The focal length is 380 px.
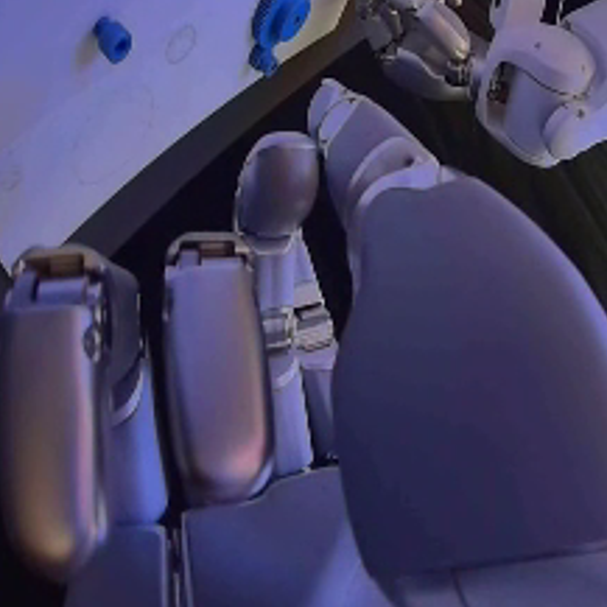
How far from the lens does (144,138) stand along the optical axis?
244 millimetres

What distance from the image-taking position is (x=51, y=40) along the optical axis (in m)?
0.118

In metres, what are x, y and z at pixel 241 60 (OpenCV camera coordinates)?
(-0.056, -0.159, 0.287)

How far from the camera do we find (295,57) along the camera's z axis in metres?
0.383

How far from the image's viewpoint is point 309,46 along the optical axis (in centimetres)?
39.1

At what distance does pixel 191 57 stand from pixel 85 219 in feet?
0.379

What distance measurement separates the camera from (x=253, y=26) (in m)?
0.258

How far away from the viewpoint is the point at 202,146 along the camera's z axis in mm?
349

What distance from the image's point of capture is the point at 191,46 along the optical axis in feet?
0.712

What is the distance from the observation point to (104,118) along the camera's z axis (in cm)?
19.3

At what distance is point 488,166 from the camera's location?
1.054 meters

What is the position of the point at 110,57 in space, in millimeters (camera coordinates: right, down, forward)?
(-84, -78, 135)

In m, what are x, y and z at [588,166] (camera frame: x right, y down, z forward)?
(1.392, -0.517, 1.446)
